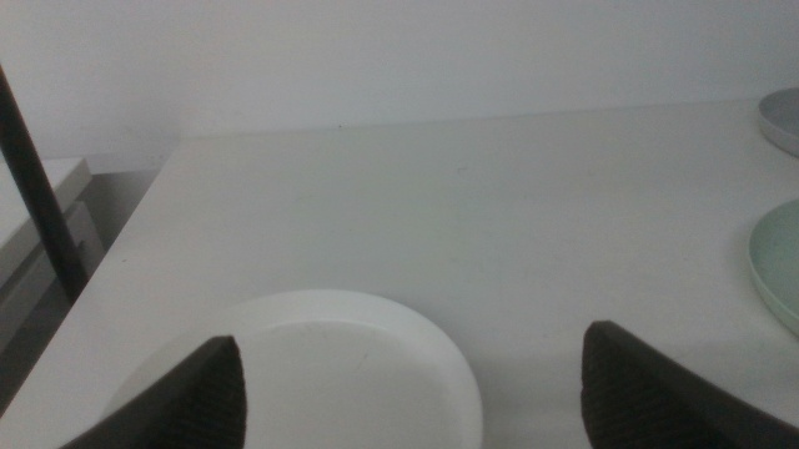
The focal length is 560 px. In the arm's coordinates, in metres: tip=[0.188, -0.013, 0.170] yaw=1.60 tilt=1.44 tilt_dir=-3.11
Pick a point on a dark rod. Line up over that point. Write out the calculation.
Dark rod: at (20, 155)
Going straight down, the gripper lands: below the image
Gap right in the image ~ -0.251 m
Gap up in the image ~ 0.259 m
Image right, in the arm's axes = (cos(yaw), sin(yaw)) = (cos(1.60), sin(1.60)) = (-0.029, 1.000)
Image up, in the arm's axes = (-sin(yaw), cos(yaw)) = (-1.000, -0.029)
Move = gap right * image right + gap up * image up = -0.251 * (-0.029, 1.000) + 0.259 * (-1.000, -0.029) = (-0.252, -0.259) m
Target = tip + move = (0.188, -0.013) + (-0.252, -0.259) = (-0.064, -0.272) m
Distance to move = sqrt((-0.252)**2 + (-0.259)**2) = 0.361 m
Lined up to begin with (within 0.02 m)? 0.361 >= 0.02, so no
